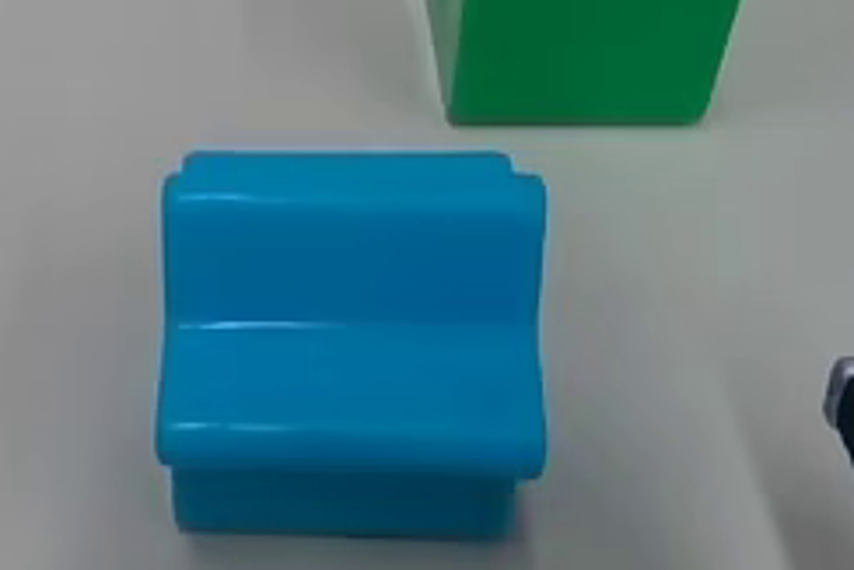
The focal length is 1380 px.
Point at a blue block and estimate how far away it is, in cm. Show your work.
Location: (348, 386)
Endpoints: (351, 155), (351, 533)
Size in pixels = 533 - 155 = 378 px
Actual size ≈ 3.2 cm
Distance = focal length * actual size / size in pixels = 1380 * 3.2 / 378 = 11.7 cm
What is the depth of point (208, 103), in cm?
16.5
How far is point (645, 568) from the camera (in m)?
0.120
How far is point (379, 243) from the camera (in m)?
0.110
